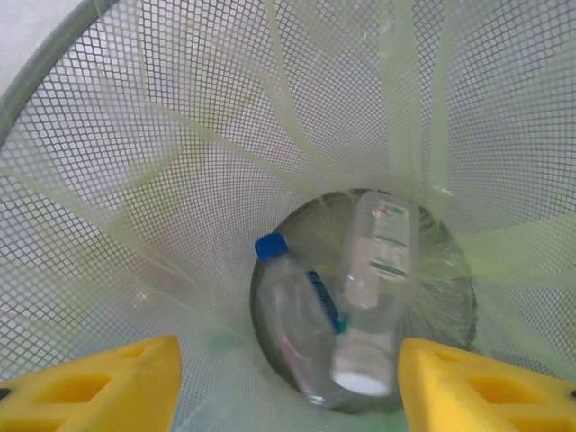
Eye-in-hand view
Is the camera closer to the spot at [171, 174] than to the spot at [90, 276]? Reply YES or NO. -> NO
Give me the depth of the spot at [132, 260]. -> 21.0 cm
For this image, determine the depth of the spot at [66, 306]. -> 16.3 cm
